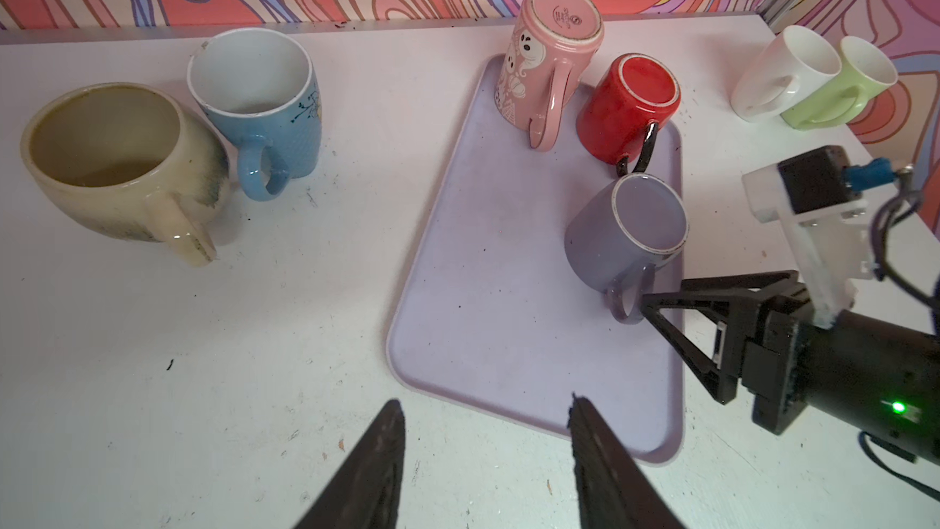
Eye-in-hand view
**Seen from the wrist camera, should the robot steer its gripper left or right to retreat from the pink mug @ [549, 63]?**
left

**If this photo were printed on thin paper and viewed from the back against a light, which side would the red mug @ [630, 107] be on, right or left?**
left

